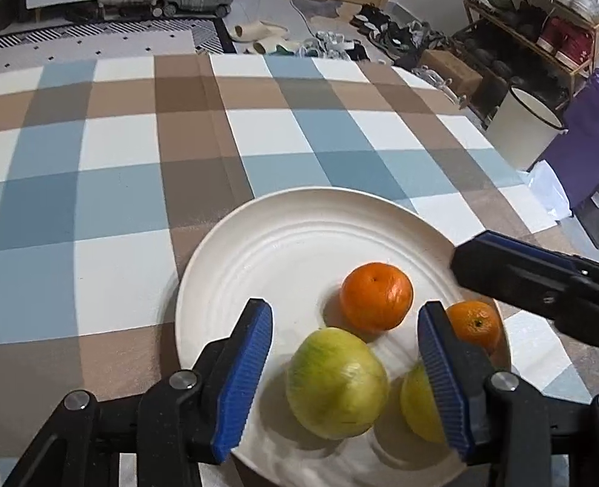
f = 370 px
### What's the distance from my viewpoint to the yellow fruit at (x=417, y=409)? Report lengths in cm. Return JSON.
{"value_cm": 19.4}

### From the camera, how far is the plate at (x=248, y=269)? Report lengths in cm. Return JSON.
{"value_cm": 26.2}

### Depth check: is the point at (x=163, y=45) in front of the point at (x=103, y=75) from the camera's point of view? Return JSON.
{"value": false}

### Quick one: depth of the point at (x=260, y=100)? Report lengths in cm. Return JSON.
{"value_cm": 40.4}

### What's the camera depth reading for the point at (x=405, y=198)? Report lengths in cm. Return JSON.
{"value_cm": 35.9}

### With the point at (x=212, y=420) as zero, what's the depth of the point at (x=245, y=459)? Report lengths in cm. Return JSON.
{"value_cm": 9.3}

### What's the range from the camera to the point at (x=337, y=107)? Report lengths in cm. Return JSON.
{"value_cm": 43.5}

